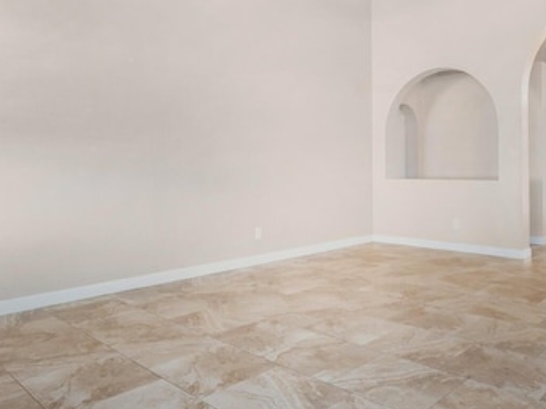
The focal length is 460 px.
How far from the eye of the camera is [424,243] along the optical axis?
6013 millimetres

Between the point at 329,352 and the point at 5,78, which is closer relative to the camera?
the point at 329,352

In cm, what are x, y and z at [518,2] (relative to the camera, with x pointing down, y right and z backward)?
(-229, 278, -478)

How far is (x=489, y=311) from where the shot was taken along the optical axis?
11.1ft

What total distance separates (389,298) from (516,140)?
8.52 feet

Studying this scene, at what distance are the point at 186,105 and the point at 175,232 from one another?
49.8 inches

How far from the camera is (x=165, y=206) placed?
4.65m

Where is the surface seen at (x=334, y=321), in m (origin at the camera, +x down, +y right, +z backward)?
(0.82, 0.45, -3.38)

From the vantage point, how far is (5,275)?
3.90m

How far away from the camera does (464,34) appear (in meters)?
5.30

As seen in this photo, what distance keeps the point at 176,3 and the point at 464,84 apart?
4.39 m

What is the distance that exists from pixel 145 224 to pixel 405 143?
166 inches

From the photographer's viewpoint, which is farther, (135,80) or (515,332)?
(135,80)

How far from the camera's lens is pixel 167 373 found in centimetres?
269

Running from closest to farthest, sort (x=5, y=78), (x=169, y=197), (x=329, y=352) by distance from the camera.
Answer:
(x=329, y=352) < (x=5, y=78) < (x=169, y=197)

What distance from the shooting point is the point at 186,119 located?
469 cm

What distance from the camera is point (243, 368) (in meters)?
2.69

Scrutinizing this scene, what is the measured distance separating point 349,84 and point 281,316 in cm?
367

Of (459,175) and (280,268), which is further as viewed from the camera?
(459,175)

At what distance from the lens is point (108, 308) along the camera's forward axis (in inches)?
155

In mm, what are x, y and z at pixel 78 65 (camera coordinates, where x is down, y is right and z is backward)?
(-1200, -1639, -4054)

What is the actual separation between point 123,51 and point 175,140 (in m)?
0.94

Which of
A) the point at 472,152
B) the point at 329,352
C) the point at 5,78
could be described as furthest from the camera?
the point at 472,152
